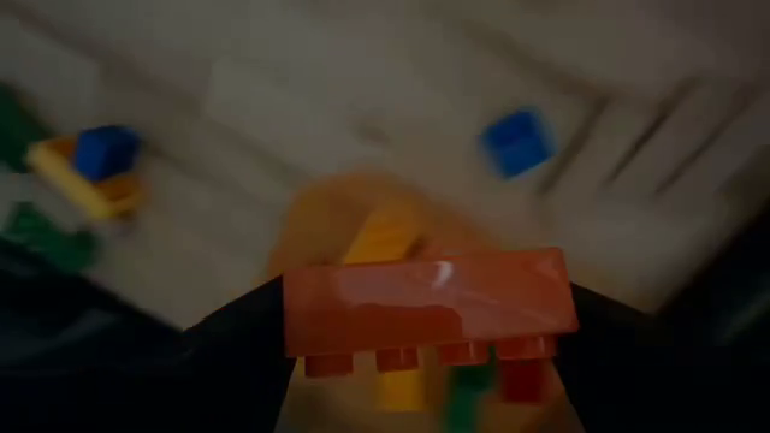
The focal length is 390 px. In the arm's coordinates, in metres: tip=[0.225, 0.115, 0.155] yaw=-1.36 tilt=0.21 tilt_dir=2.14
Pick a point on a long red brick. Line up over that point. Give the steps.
Long red brick: pixel (427, 307)
Going straight down, the gripper lands at: (426, 284)
Error right in the image ≈ 0.002 m
Error up in the image ≈ 0.010 m, ignoring height (the point only appears below the landing spot because of the viewpoint)
Image right, in the arm's axes = (cos(yaw), sin(yaw)) = (cos(-1.36), sin(-1.36)) = (0.209, -0.978)
Image up, in the arm's axes = (-sin(yaw), cos(yaw)) = (0.978, 0.209)
Move = error right × image right + error up × image up = 0.002 × (0.209, -0.978) + 0.010 × (0.978, 0.209) = (0.010, 0.000) m
New position = tip + move = (0.225, 0.115) + (0.010, 0.000) = (0.235, 0.115) m
Distance to move = √(0.010² + 0.000²) = 0.010 m
Lined up already (within 0.02 m)? 0.010 < 0.02, so yes
